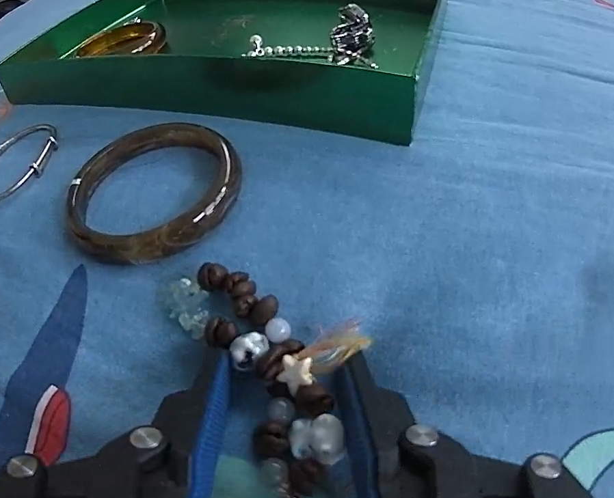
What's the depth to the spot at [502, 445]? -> Approximately 3.8 inches.
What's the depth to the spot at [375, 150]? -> Approximately 6.9 inches.
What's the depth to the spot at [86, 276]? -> Approximately 5.6 inches.
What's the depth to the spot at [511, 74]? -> Approximately 8.6 inches.
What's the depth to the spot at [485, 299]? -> Approximately 4.9 inches.
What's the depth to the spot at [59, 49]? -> Approximately 11.2 inches.
